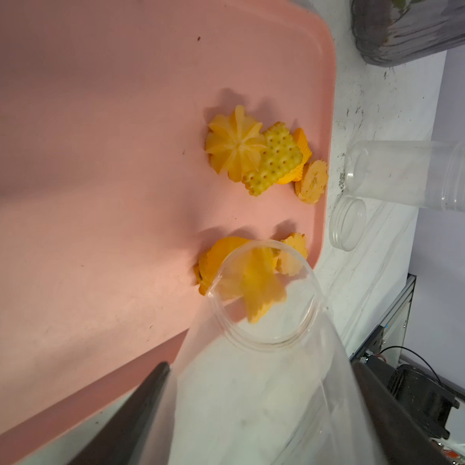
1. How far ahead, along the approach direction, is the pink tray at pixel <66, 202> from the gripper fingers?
57 mm forward.
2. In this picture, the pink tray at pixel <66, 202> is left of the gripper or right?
Easy: left.
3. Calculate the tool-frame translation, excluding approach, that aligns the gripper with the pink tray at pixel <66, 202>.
Go 96 mm left and 41 mm up.
